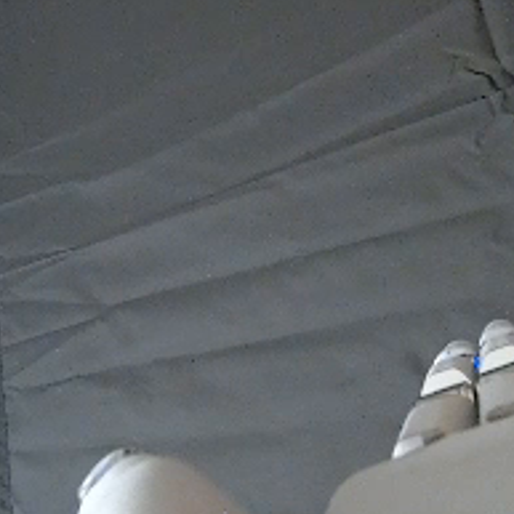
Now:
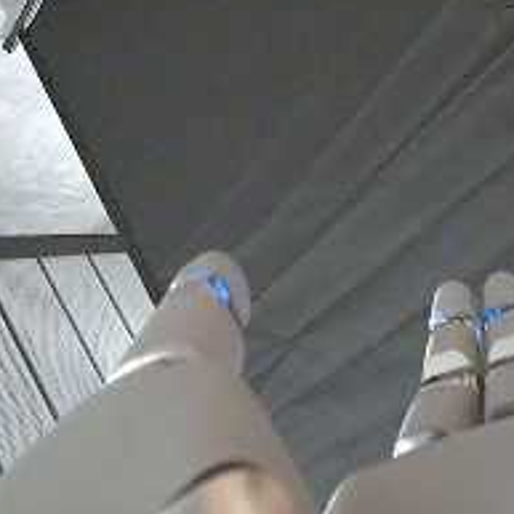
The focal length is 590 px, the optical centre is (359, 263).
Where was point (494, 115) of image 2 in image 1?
[407, 175]
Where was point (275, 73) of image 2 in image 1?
[203, 12]
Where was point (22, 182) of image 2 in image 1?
out of view
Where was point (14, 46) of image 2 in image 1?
out of view
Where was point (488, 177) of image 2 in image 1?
[378, 236]
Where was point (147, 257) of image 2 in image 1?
out of view
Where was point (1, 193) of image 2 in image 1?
out of view
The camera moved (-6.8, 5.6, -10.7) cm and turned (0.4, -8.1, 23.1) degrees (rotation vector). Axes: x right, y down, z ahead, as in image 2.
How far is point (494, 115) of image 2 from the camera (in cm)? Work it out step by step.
Same point in image 1: (407, 175)
Lens distortion: small, but non-square pixels can throw off triangulation
Depth by eye ~ 75.7 cm
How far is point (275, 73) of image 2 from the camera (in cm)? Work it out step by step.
Same point in image 1: (203, 12)
Lens distortion: small, but non-square pixels can throw off triangulation
Depth by eye ~ 90.9 cm
